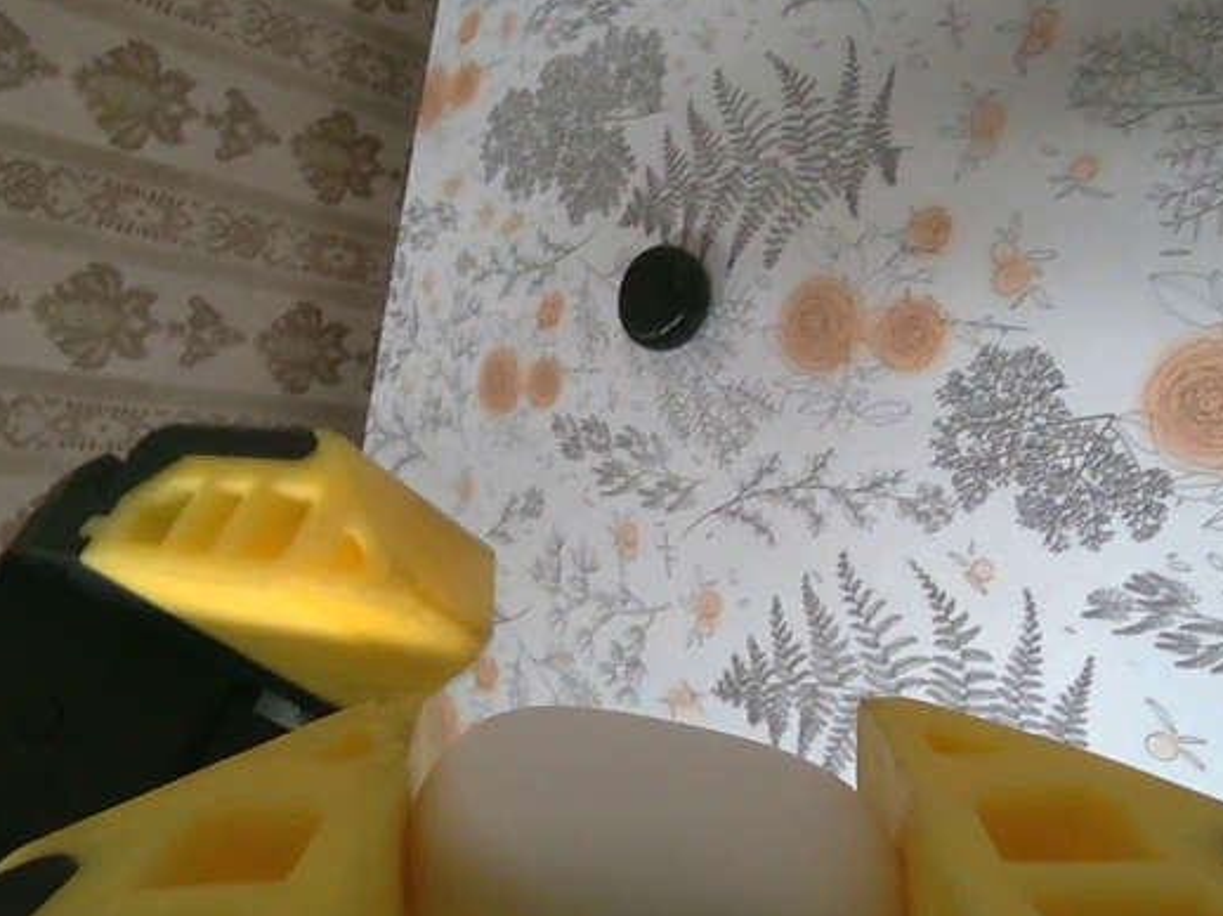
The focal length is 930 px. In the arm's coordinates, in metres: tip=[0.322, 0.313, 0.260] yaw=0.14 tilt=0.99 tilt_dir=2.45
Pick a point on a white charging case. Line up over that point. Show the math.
White charging case: pixel (655, 848)
Where the gripper would land: (649, 744)
Offset right in the picture ≈ 0.018 m
Offset up in the picture ≈ -0.004 m
Picture right, in the arm's axes = (cos(yaw), sin(yaw)) = (cos(0.14), sin(0.14)) = (0.990, 0.140)
Picture up, in the arm's axes = (-sin(yaw), cos(yaw)) = (-0.140, 0.990)
Move = offset right * picture right + offset up * picture up = 0.018 * (0.990, 0.140) + (-0.004) * (-0.140, 0.990) = (0.018, -0.001) m
New position = tip + move = (0.322, 0.313) + (0.018, -0.001) = (0.340, 0.312) m
Distance to move = sqrt(0.018^2 + (-0.001)^2) = 0.018 m
Lined up already (within 0.02 m)? 0.018 < 0.02, so yes
